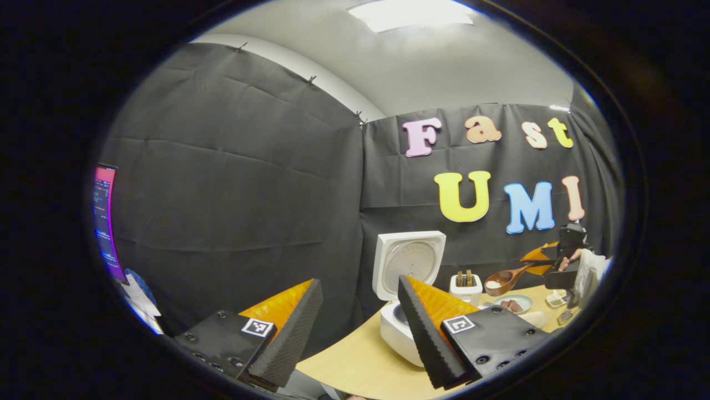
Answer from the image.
(1) please estimate depth for the surface at [390, 157]
Tell me briefly.
Solution: Looking through the camera, the surface at [390, 157] is about 123.2 centimeters away.
(2) So how far is the surface at [351, 199] from the surface at [356, 97]? Tell me briefly.
Solution: Measured point to point, the surface at [351, 199] and the surface at [356, 97] are 224.7 centimeters apart.
(3) Are the camera and the surface at [222, 161] separated by more than 20 centimeters? True or false?
Solution: True
(4) Say how far the surface at [390, 157] is from the surface at [433, 160]. Tell me briefly.
Solution: distance from the surface at [390, 157] to the surface at [433, 160] is roughly 32.0 centimeters
(5) what is distance between the surface at [449, 235] and the surface at [218, 222]
Tell me briefly.
Solution: Measured point to point, the surface at [449, 235] and the surface at [218, 222] are 111.0 centimeters apart.
(6) What's the range from the camera to the surface at [449, 235]? Tell me briefly.
Solution: The surface at [449, 235] is at a depth of 89.4 centimeters.
(7) Say whether the surface at [218, 222] sits closer to the lens than the surface at [356, 97] does. True or false?
Solution: True
(8) Determine whether the surface at [433, 160] is located at a distance greater than 300 centimeters from the camera. True or false?
Solution: False
